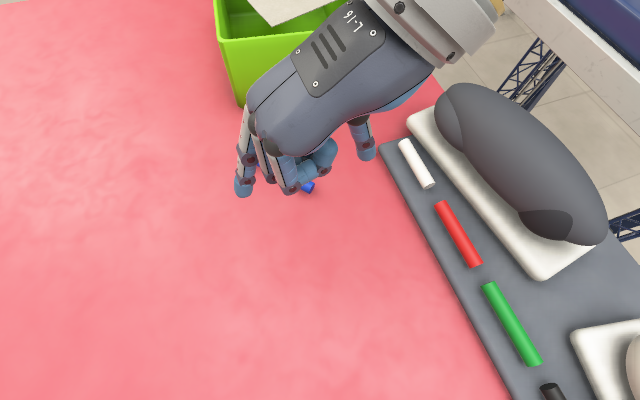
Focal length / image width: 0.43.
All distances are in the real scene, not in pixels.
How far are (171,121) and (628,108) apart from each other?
2.084 feet

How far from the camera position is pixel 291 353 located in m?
0.29

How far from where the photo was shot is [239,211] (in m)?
0.36

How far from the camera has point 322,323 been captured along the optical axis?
1.008 feet

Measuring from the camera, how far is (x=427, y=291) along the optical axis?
1.069 ft

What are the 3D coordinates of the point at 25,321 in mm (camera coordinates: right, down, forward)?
(-302, 124, 297)

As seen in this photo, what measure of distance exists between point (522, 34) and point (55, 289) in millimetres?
2374

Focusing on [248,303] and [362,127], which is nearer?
[362,127]

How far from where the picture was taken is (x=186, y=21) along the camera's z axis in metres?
0.51

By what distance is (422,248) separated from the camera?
347 mm

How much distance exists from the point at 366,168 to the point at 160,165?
0.27 meters

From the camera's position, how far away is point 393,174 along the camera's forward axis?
14.88 inches

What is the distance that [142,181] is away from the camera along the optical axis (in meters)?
0.37

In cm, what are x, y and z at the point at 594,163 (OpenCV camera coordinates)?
(129.9, -17.3, 137.3)

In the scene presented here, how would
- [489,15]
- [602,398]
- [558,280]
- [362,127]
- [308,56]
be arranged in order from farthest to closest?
1. [558,280]
2. [602,398]
3. [362,127]
4. [308,56]
5. [489,15]

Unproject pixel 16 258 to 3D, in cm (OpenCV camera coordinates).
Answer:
(-33.8, 6.5, 32.4)

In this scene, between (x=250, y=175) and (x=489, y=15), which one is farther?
(x=250, y=175)

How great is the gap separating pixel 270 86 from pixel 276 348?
0.26 meters

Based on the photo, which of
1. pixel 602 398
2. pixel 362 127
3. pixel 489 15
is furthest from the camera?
pixel 602 398

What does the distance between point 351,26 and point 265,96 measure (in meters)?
0.05

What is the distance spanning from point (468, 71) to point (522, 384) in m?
1.72

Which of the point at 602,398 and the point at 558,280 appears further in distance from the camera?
the point at 558,280

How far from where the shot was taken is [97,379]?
278 mm
